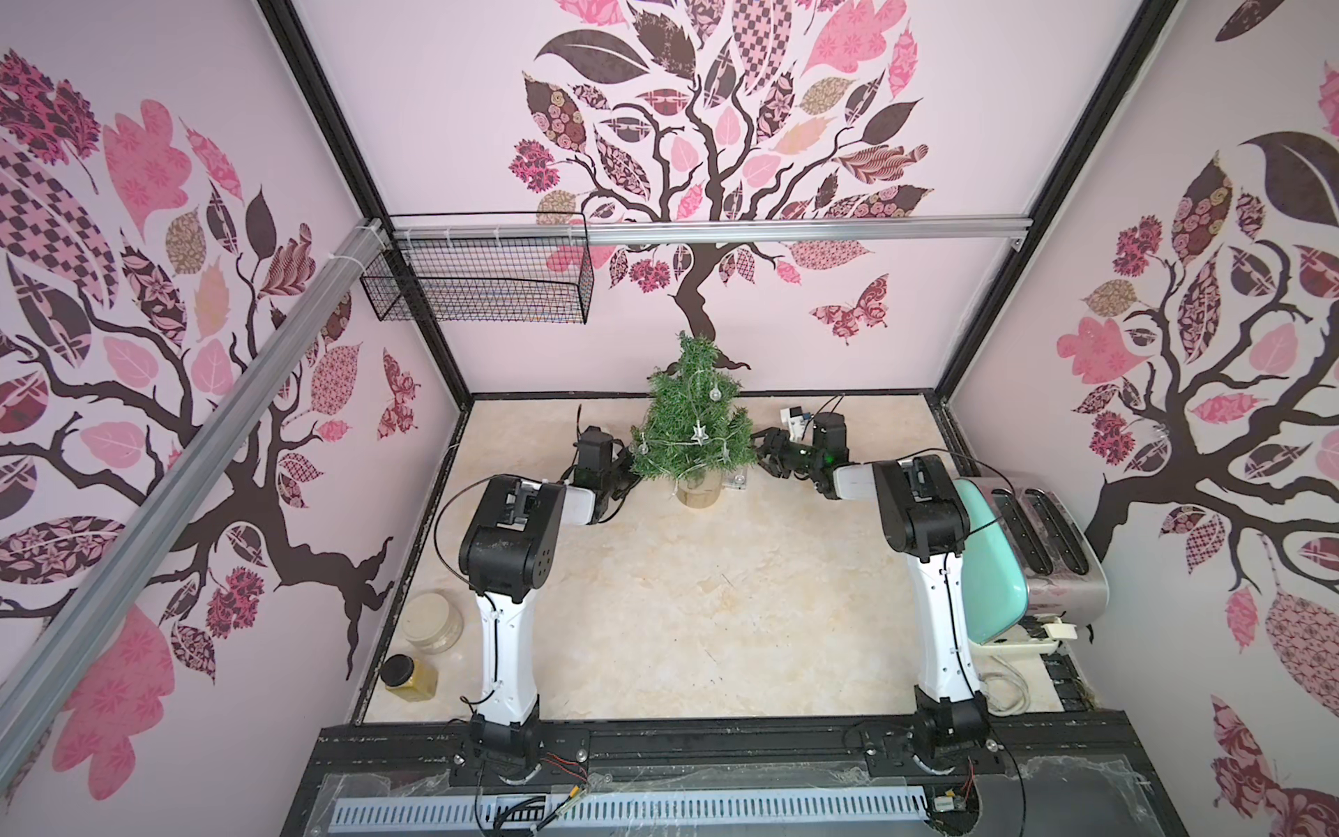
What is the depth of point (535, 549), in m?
0.57
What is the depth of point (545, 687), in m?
0.82
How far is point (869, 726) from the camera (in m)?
0.77
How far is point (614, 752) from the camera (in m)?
0.77
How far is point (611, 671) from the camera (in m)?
0.84
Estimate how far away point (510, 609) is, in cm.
58.8
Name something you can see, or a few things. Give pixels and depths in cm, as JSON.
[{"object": "black wire basket", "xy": [511, 279], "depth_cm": 81.7}, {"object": "clear battery box", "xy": [737, 485], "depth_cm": 105.9}]
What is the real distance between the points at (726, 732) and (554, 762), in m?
0.26
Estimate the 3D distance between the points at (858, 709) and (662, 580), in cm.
38.3
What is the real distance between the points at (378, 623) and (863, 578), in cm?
90.1
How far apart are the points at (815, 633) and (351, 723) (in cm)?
78.5
